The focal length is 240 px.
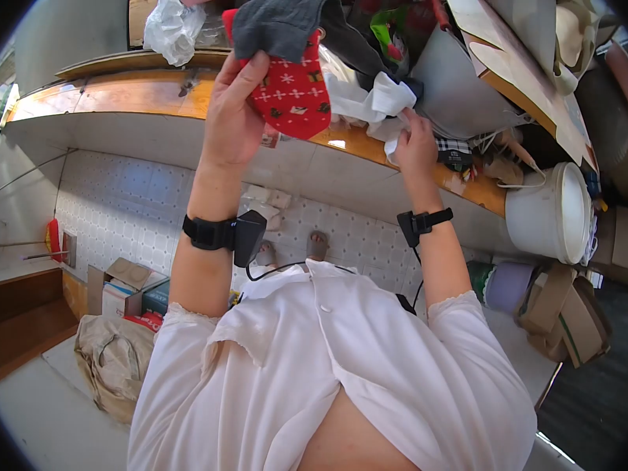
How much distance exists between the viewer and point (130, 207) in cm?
129.8

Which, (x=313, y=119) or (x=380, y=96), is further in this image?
(x=380, y=96)

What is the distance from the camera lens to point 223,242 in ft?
0.933

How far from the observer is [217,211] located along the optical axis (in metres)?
0.267

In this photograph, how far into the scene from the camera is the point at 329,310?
0.944 feet

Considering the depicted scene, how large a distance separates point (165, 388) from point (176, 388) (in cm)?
1.3

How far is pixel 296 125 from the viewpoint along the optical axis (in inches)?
9.26

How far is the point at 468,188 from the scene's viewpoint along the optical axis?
529 millimetres

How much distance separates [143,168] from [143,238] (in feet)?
1.574

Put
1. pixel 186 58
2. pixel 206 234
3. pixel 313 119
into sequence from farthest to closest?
pixel 186 58
pixel 206 234
pixel 313 119

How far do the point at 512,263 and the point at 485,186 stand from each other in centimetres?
110.4

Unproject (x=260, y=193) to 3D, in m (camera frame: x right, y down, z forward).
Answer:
(-0.297, -0.230, 1.298)

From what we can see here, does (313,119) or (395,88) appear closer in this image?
(313,119)

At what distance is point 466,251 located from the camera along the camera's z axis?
5.071ft

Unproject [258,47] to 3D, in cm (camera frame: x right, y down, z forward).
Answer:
(-5.0, -16.6, 16.0)

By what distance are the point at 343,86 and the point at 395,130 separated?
6.04 inches

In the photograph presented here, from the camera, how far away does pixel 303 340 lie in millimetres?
225

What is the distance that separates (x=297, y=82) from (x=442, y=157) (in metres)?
0.454

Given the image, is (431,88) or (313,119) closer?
(313,119)

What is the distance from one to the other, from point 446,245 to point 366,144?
28.1 centimetres

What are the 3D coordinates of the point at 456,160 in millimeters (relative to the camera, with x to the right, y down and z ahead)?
(347, -185, 495)

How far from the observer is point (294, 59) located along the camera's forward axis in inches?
6.24

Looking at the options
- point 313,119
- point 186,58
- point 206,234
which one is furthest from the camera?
point 186,58
